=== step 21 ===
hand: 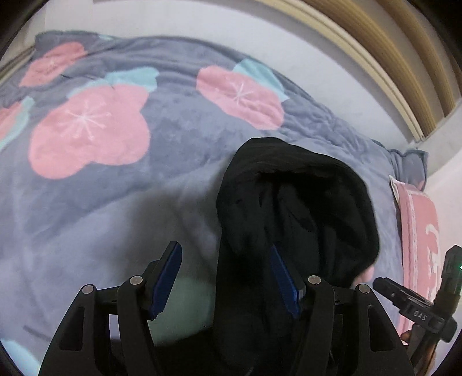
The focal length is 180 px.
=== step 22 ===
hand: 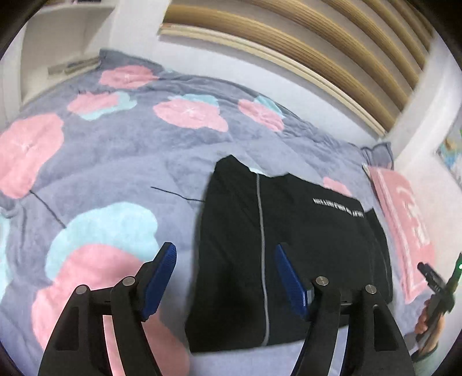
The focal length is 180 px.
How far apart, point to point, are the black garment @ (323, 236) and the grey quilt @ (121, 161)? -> 0.374 m
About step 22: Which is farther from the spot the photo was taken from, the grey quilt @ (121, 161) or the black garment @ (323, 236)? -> the grey quilt
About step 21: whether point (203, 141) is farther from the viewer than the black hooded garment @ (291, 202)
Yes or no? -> yes
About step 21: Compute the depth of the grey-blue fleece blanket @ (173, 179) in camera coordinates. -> 0.220 m
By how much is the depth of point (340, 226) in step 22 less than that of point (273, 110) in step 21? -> 0.092 m
